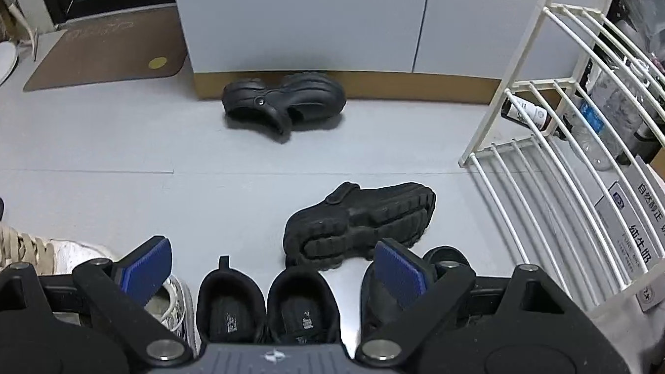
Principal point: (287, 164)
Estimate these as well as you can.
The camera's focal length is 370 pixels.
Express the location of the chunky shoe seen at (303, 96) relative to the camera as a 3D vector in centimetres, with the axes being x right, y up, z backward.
(5.0, 12.0, -72.7)
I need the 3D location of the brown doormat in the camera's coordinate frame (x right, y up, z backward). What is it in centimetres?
(-44.9, 35.2, -106.3)
